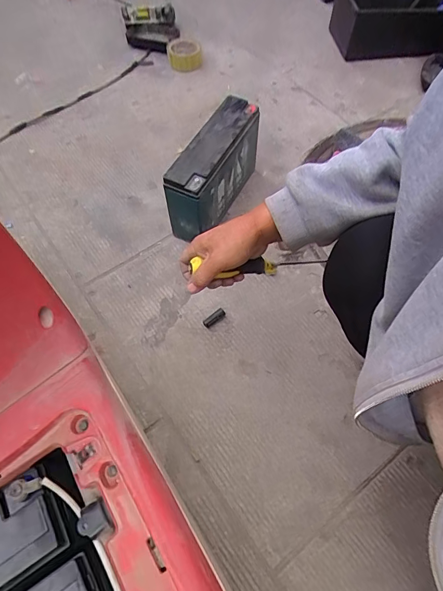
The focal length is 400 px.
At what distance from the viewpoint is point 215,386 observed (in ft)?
2.283

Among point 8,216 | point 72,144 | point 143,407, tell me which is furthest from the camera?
point 72,144

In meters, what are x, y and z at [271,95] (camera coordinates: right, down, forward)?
(0.141, -0.560, 1.110)

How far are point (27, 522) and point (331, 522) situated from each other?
1.455 ft

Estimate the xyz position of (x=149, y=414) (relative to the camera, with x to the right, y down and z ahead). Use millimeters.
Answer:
(-122, 201, 669)

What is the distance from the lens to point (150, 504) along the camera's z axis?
0.307 meters

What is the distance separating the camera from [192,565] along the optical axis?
29.2 cm

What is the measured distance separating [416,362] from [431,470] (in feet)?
1.527

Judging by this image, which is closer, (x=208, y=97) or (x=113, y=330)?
(x=113, y=330)

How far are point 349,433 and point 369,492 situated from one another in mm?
89

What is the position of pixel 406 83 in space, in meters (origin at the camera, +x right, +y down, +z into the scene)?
(0.522, -0.598, 1.118)

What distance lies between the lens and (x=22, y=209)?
88.9cm

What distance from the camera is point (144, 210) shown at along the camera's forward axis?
2.923ft

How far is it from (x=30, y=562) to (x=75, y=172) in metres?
0.832

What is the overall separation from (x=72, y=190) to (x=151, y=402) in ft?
1.778

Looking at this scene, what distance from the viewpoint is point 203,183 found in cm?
71.3

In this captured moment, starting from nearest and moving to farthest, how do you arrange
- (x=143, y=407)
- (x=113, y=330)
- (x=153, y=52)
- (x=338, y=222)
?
(x=338, y=222)
(x=143, y=407)
(x=113, y=330)
(x=153, y=52)

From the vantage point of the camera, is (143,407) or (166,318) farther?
(166,318)

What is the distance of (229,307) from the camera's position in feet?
2.524

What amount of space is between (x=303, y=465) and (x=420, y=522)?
0.184 meters

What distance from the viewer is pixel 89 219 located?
881 millimetres

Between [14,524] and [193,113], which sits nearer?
[14,524]

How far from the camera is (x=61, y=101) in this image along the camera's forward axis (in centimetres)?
110.9
